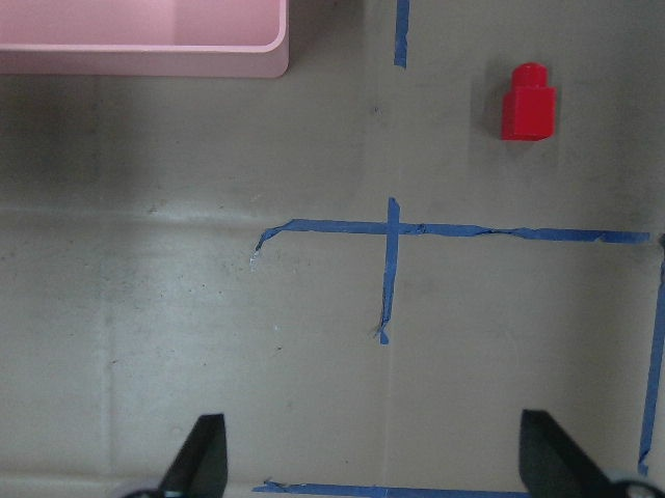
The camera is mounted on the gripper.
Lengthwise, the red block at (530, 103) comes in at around 6.1 cm.
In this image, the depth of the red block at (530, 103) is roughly 37.1 cm.
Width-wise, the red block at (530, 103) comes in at 4.0 cm.
